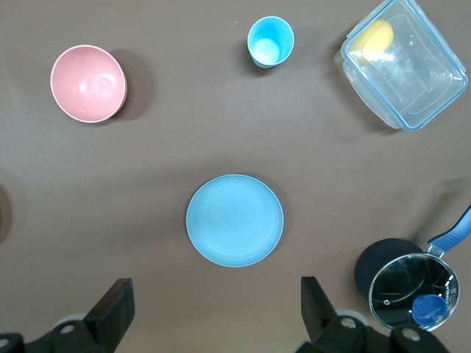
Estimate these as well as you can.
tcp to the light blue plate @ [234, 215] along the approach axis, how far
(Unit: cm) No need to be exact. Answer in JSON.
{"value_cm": 43}

